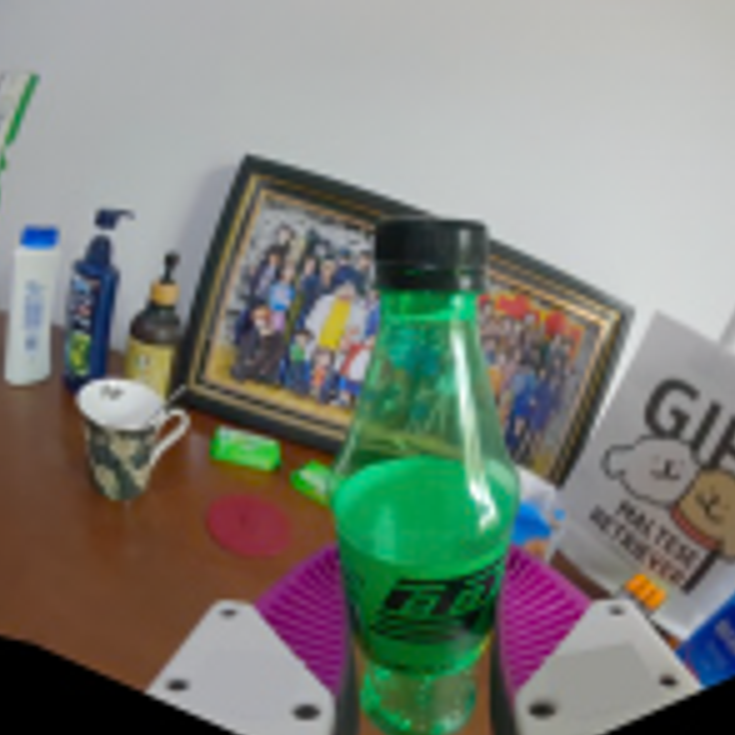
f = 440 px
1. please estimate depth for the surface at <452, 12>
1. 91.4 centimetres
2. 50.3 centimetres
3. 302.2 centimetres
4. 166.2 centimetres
2
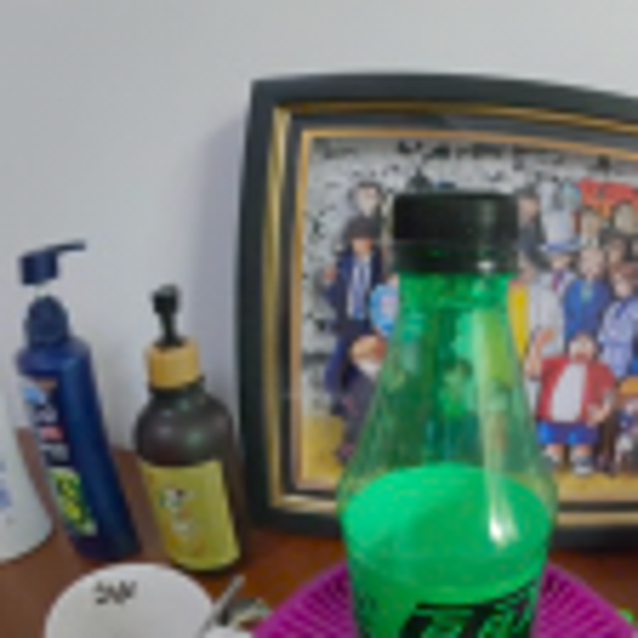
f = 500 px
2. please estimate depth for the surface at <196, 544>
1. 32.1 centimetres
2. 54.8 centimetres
1
